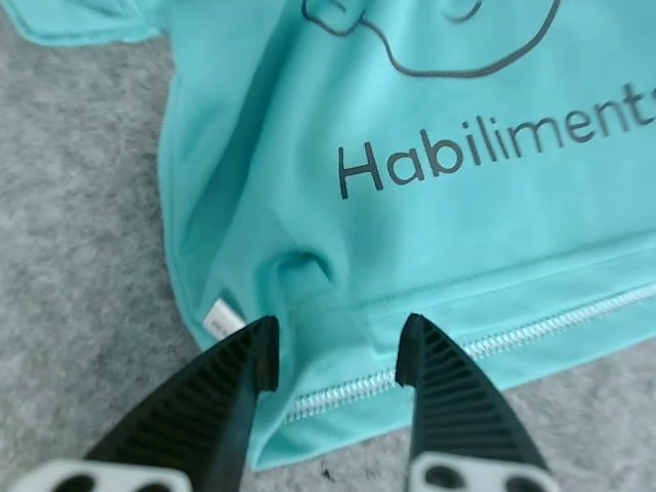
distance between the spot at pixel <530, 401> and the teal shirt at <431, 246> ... 0.065 metres
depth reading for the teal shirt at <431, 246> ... 0.164 metres
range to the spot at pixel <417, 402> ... 0.093 metres
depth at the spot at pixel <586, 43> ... 0.189 metres
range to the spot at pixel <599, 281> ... 0.173 metres
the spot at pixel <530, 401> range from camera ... 0.166 metres
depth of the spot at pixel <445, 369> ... 0.102 metres
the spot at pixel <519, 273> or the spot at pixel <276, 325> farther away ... The spot at pixel <519, 273>
